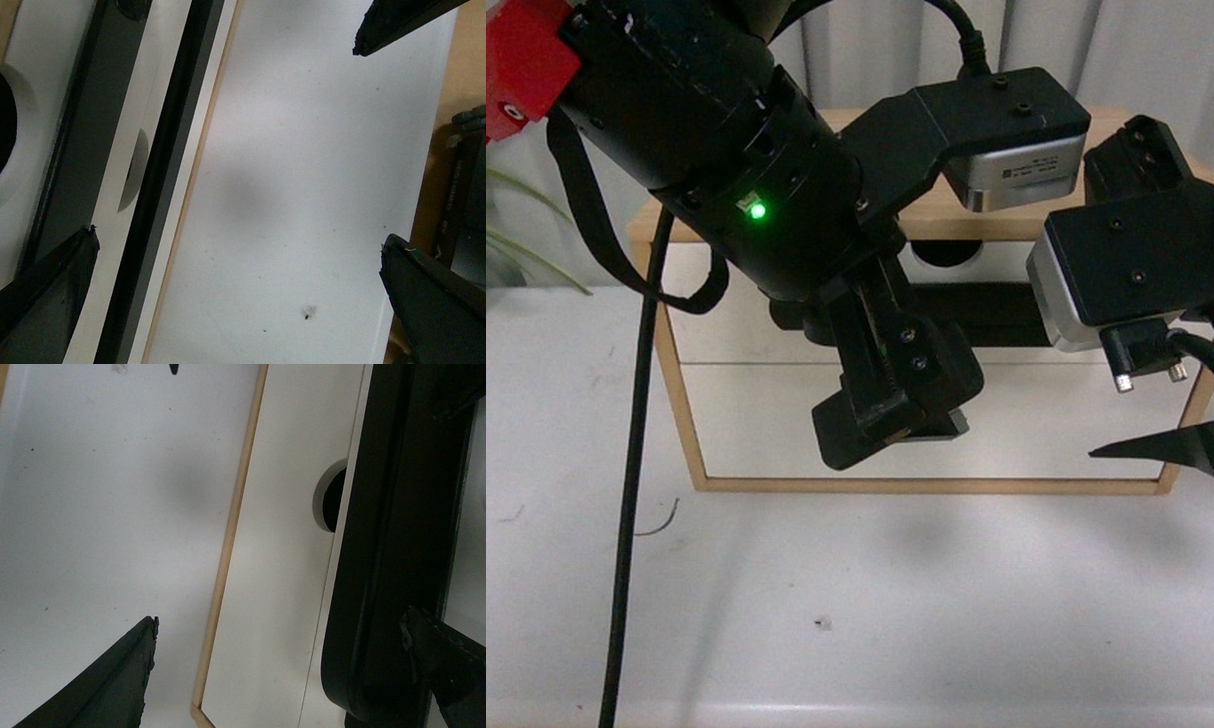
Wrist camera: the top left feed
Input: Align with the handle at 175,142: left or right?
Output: Left
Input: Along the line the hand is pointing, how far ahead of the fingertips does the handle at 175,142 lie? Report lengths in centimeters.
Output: 2.2 centimetres
